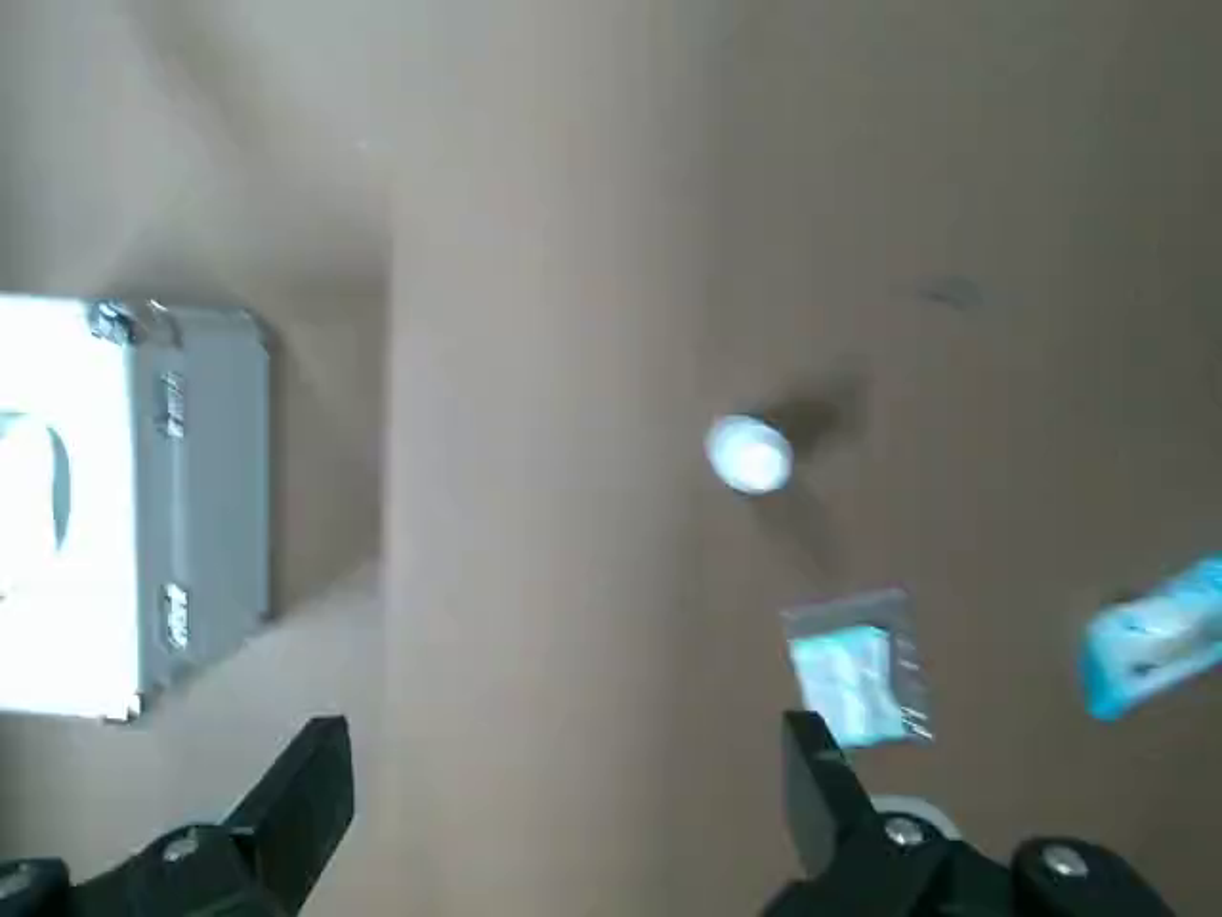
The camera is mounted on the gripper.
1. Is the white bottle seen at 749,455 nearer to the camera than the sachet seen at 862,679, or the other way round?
the white bottle
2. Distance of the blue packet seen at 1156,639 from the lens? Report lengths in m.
0.537 m
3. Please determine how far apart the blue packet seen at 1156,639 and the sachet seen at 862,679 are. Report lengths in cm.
21.3 cm
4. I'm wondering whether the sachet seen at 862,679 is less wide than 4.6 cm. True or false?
false
